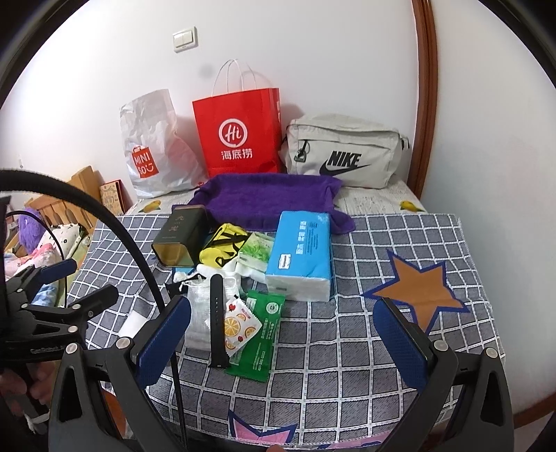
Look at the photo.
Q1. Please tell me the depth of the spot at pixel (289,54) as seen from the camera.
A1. That's 19.2 inches.

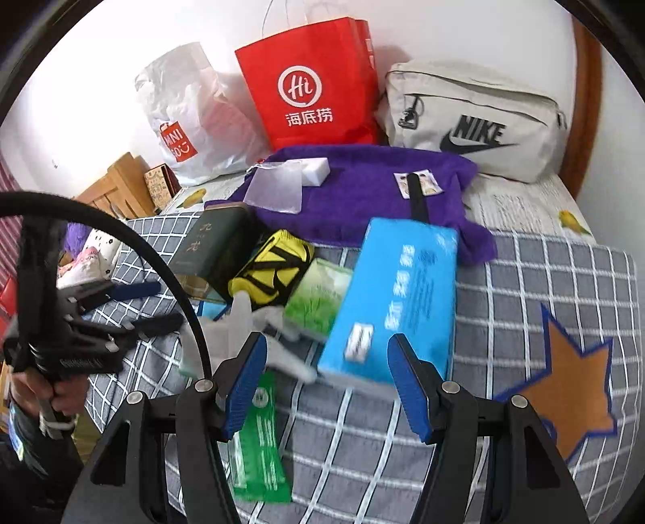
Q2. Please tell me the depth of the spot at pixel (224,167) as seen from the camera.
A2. That's 18.4 inches.

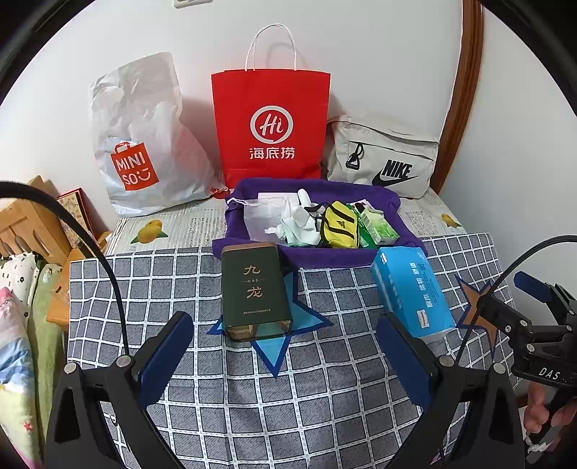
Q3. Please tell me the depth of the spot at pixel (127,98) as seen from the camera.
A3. That's 8.8 inches.

